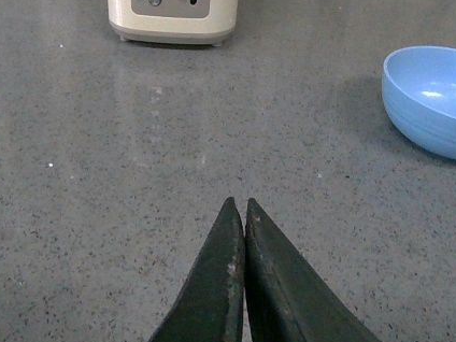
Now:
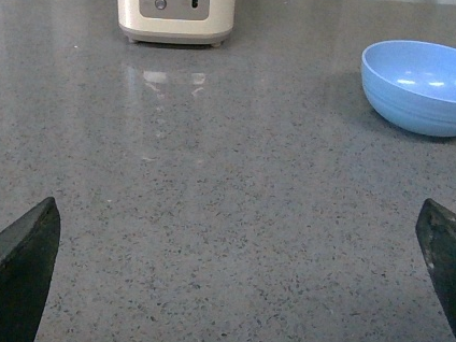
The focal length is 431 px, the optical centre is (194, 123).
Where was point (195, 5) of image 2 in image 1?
[193, 2]
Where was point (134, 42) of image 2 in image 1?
[126, 41]
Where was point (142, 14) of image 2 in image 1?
[134, 11]
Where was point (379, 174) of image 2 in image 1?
[403, 209]
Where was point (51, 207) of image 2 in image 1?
on the gripper
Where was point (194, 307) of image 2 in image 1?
out of view
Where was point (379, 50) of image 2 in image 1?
[401, 57]
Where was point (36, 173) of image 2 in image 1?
[7, 208]
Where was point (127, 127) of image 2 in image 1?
[115, 147]
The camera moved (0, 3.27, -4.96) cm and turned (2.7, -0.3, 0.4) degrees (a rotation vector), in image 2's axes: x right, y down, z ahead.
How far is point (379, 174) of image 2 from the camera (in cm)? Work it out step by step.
Same point in image 1: (403, 209)
Lens distortion: small
Without the rotation = (403, 209) rotated by (-2.7, 0.3, -0.4) degrees = (409, 229)
Shift in y = 229 - 174 = 55 px
Pixels from centre = 229 - 123 = 106 px
Depth = (focal length * move down - pixels from centre * move ahead) / shift = (431 * 3.27 - 106 * (-4.96)) / 55 = (1409.37 - (-525.76)) / 55 = 1935.13 / 55 = 35.2 cm
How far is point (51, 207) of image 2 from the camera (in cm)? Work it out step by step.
Same point in image 1: it moves with the camera, so can't triangulate
Estimated depth: about 9.5 cm
